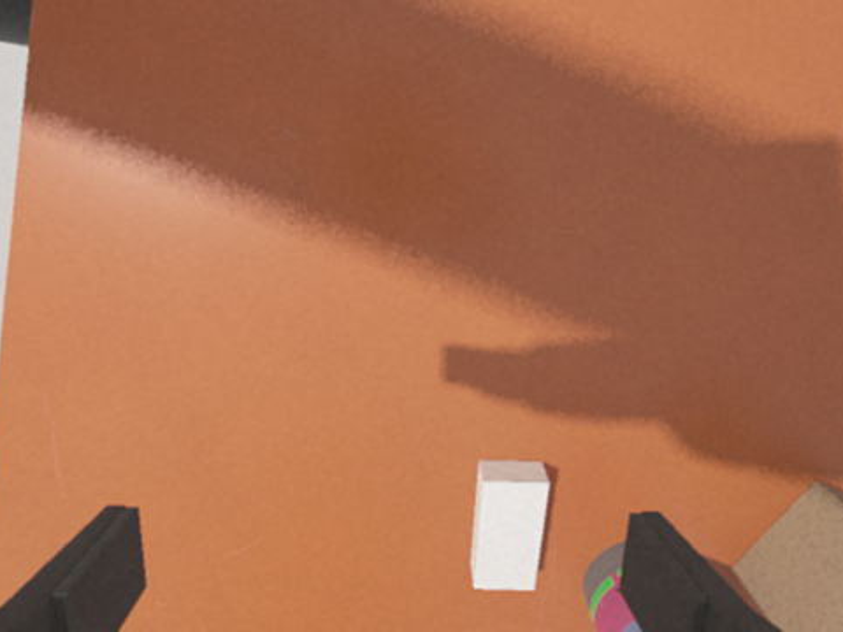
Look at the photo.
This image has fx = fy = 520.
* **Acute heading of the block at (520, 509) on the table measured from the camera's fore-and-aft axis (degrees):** 4
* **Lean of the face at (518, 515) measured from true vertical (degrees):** 90
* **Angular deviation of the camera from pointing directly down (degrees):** 21
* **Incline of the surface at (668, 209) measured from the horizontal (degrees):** 0
